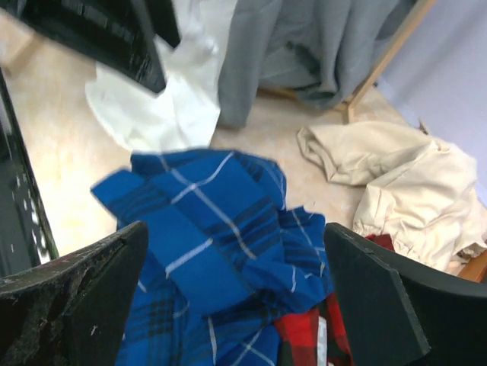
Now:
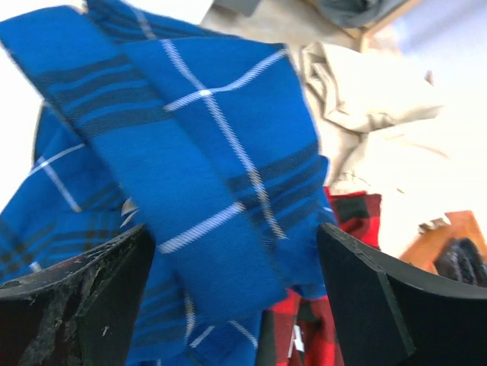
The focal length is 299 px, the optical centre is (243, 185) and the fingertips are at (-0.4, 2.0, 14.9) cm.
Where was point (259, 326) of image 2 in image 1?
[276, 355]
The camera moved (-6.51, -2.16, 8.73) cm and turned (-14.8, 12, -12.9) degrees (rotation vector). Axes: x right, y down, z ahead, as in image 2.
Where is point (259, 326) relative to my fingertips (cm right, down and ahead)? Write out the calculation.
In image 1: (276, 355)
Lens distortion: small
Without the rotation = (276, 355) rotated by (14.8, -12, 12.9) degrees = (186, 262)
Parallax in x = 186 - 259 = -73 px
Pixels from centre = 186 - 243 = -57 px
Depth = (focal length * move right - pixels from centre * move ahead) / parallax = (299 * (-6.51) - (-57) * 8.73) / (-73) = (-1946.49 - (-497.61)) / (-73) = -1448.88 / (-73) = 19.8 cm
Right of the camera = (x - centre x) * depth / focal length = (259 - 243) * 19.8 / 299 = 1.1 cm
Down from the camera = (y - centre y) * depth / focal length = (326 - 185) * 19.8 / 299 = 9.3 cm
From the fingertips = (right, down, depth) - fingertips = (1.1, 9.3, 19.8) - (-0.4, 2.0, 14.9) = (1.5, 7.3, 4.9) cm
Between the fingers? no
